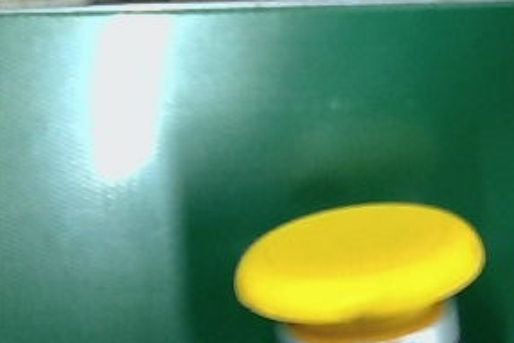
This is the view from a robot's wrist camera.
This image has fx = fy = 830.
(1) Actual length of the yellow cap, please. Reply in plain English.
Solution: 0.041 metres.
